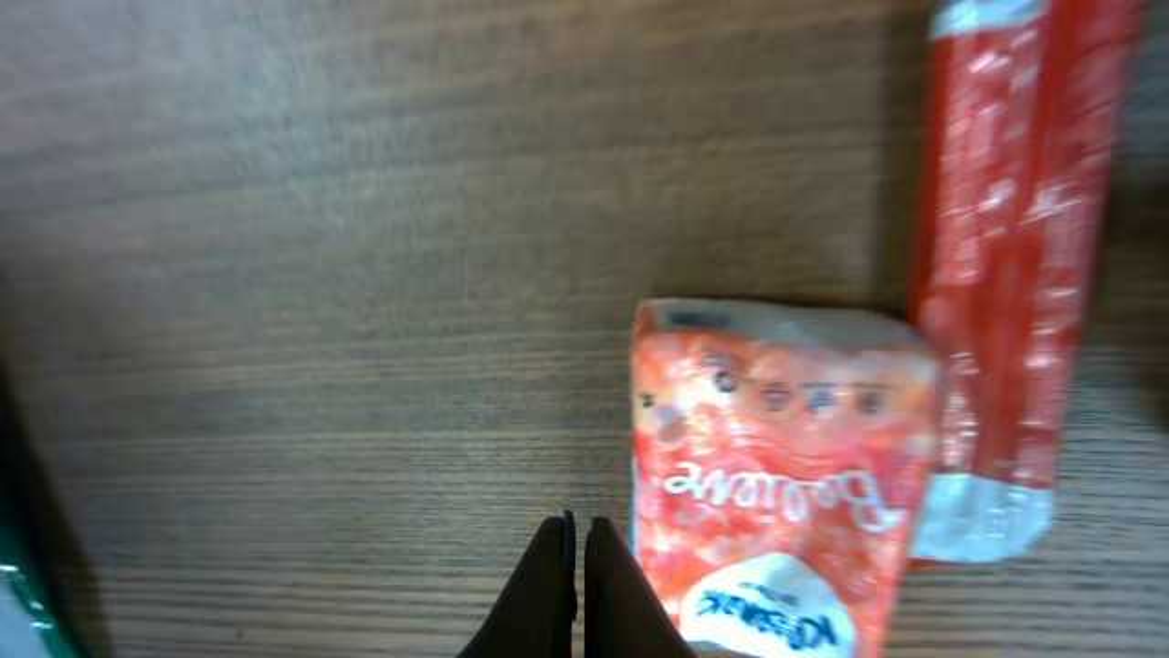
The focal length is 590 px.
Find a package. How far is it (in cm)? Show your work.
Location: (786, 392)
Opposite edges: (634, 477), (926, 477)
Size in pixels = 926 − 634 = 292 px
Real size ≈ 5.3 cm
Distance = focal length × real size ÷ size in pixels = 590 × 5.3 ÷ 292 = 10.7 cm
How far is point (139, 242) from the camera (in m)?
0.146
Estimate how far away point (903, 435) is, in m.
0.102
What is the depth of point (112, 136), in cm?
13.7
